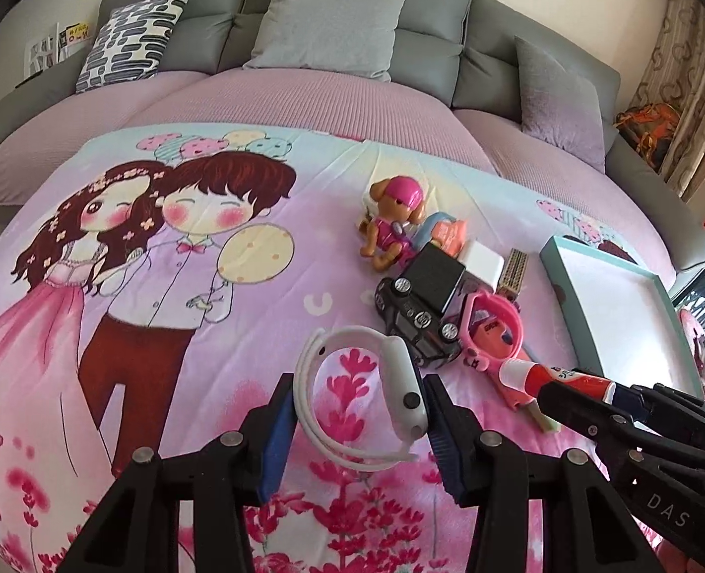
[request] Given the white smartwatch at pixel <398, 389> and pixel <432, 238>, return the one closer to the camera.
Options: the white smartwatch at pixel <398, 389> | pixel <432, 238>
[reply] the white smartwatch at pixel <398, 389>
[request] Looking at this photo, what's the depth of pixel <138, 251>?
Options: 13.0 cm | 21.2 cm
[reply] 21.2 cm
[request] How far is pixel <249, 98> from where the picture was taken?
Options: 12.9 cm | 47.7 cm | 24.8 cm
[reply] 47.7 cm
[request] What's the depth to pixel <117, 198>?
Options: 23.6 cm | 10.0 cm | 36.4 cm | 15.4 cm
[reply] 23.6 cm
[request] From where the camera stands, is pixel <591, 380> or pixel <199, 211> closer?
Options: pixel <199, 211> | pixel <591, 380>
[reply] pixel <591, 380>
[request] depth from camera for pixel <612, 384>
Options: 24.0 cm | 16.2 cm | 11.0 cm | 35.5 cm
[reply] 11.0 cm
[request] Estimate the distance that separates pixel <591, 380> and the white smartwatch at pixel <398, 389>.
Options: 5.6 cm | 23.0 cm | 11.4 cm
[reply] 11.4 cm
